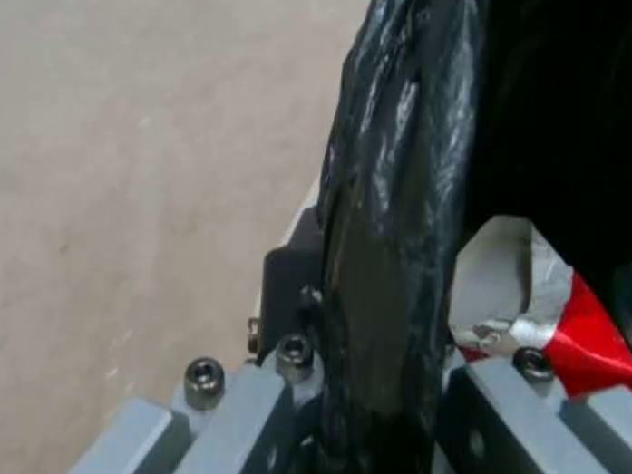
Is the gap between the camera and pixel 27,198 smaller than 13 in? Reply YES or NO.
NO.
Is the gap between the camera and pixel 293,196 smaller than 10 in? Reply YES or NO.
NO.
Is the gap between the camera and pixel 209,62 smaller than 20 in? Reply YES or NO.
NO.
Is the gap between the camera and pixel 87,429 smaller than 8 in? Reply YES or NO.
NO.
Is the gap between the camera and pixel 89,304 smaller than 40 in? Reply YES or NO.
YES.
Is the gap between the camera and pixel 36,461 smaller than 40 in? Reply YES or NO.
YES.
